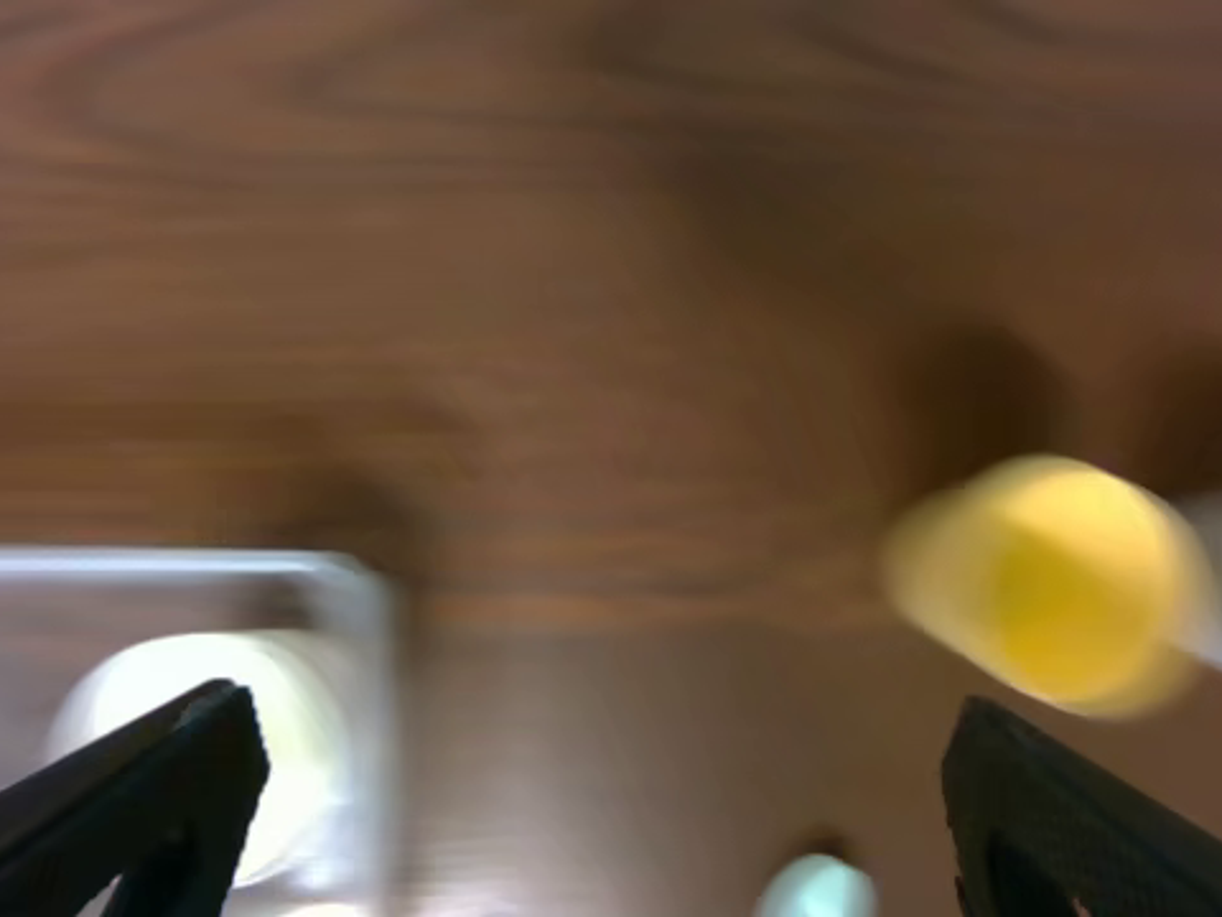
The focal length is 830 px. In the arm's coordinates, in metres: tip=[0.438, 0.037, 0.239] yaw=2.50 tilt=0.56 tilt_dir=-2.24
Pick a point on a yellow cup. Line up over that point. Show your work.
Yellow cup: pixel (1047, 576)
Going straight down, the gripper lands at: (582, 621)
Offset right in the image ≈ 0.156 m
Offset up in the image ≈ 0.020 m
Image right, in the arm's axes = (cos(yaw), sin(yaw)) = (cos(2.50), sin(2.50)) = (-0.801, 0.598)
Image up, in the arm's axes = (-sin(yaw), cos(yaw)) = (-0.598, -0.801)
Move = offset right × image right + offset up × image up = 0.156 × (-0.801, 0.598) + 0.020 × (-0.598, -0.801) = (-0.137, 0.077) m
Goal = tip + move = (0.438, 0.037) + (-0.137, 0.077) = (0.301, 0.114) m
Length of the move = √((-0.137)² + 0.077²) = 0.157 m
Lined up already (within 0.02 m)? 0.157 ≥ 0.02, so no
